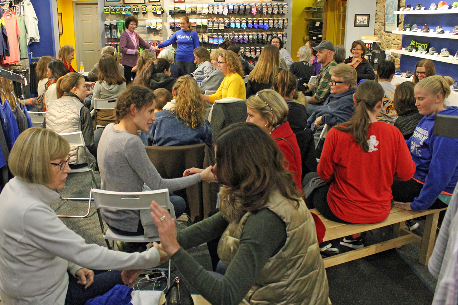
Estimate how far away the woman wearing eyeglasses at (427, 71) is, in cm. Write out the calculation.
Opposite edges: (412, 80), (435, 69)
Real size ~ 28.6 cm
Size in pixels = sqrt((435 - 412)**2 + (80 - 69)**2) = 25 px
Focal length ~ 380 px
Depth = focal length * real size / size in pixels = 380 * 28.6 / 25 = 434.7 cm
